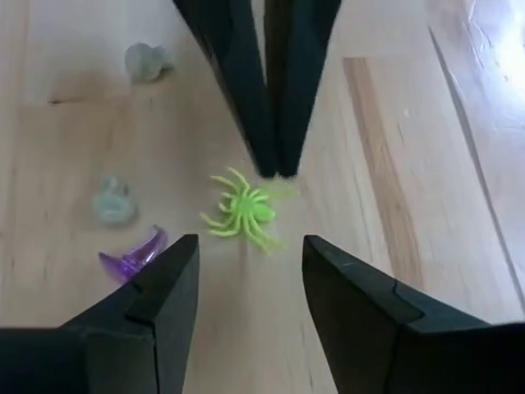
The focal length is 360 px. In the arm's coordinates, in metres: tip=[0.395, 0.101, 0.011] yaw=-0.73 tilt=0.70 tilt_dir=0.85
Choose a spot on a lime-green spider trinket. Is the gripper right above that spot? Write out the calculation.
Lime-green spider trinket: pixel (244, 213)
Going straight down, the gripper lands at: (256, 263)
Error right in the picture ≈ -0.004 m
Error up in the picture ≈ 0.018 m
Picture right, in the arm's axes = (cos(yaw), sin(yaw)) = (cos(-0.73), sin(-0.73)) = (0.745, -0.667)
Picture up, in the arm's axes = (-sin(yaw), cos(yaw)) = (0.667, 0.745)
Move = error right × picture right + error up × picture up = -0.004 × (0.745, -0.667) + 0.018 × (0.667, 0.745) = (0.009, 0.016) m
Target = tip + move = (0.395, 0.101) + (0.009, 0.016) = (0.404, 0.117) m
Distance to move = √(0.009² + 0.016²) = 0.018 m
Lined up (within 0.02 m)? 0.018 < 0.02, so yes
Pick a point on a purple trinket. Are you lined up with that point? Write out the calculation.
Purple trinket: pixel (135, 259)
Going straight down, the gripper lands at: (256, 263)
Error right in the picture ≈ -0.041 m
Error up in the picture ≈ 0.001 m
Picture right, in the arm's axes = (cos(yaw), sin(yaw)) = (cos(-0.73), sin(-0.73)) = (0.745, -0.667)
Picture up, in the arm's axes = (-sin(yaw), cos(yaw)) = (0.667, 0.745)
Move = error right × picture right + error up × picture up = -0.041 × (0.745, -0.667) + 0.001 × (0.667, 0.745) = (-0.030, 0.028) m
Target = tip + move = (0.395, 0.101) + (-0.030, 0.028) = (0.365, 0.129) m
Distance to move = √((-0.030)² + 0.028²) = 0.041 m
Lined up (within 0.02 m)? 0.041 ≥ 0.02, so no
